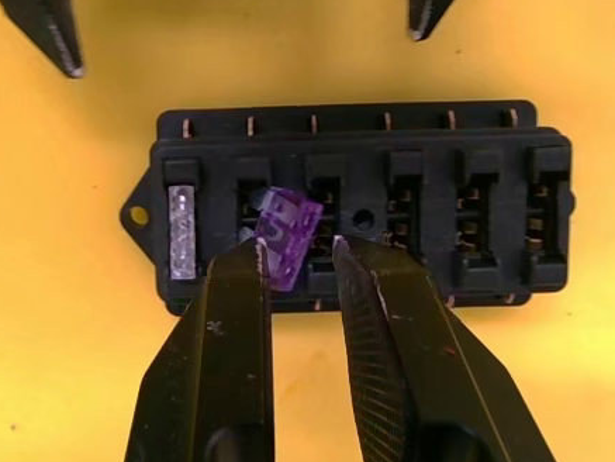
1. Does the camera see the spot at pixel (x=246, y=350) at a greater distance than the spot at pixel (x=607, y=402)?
nope
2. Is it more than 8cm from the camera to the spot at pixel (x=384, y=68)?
yep
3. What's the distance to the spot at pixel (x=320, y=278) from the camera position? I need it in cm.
11.7cm
